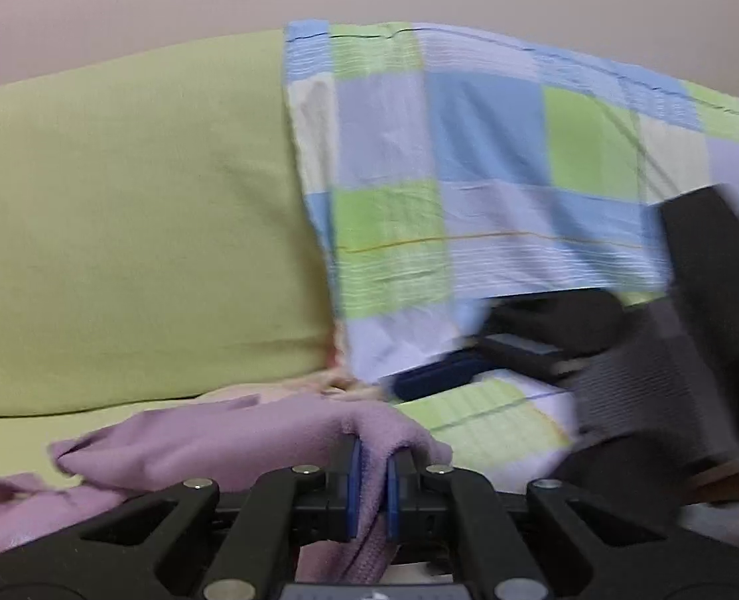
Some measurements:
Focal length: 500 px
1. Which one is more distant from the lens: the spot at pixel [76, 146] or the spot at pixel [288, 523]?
Farther: the spot at pixel [76, 146]
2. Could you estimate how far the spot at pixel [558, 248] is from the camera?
Maybe 58.8 cm.
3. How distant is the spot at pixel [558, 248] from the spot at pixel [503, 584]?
Just about 58.2 cm.
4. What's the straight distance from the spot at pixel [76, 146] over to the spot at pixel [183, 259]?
They're about 22.3 cm apart.
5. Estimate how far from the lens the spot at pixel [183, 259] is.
59.6 cm, roughly.
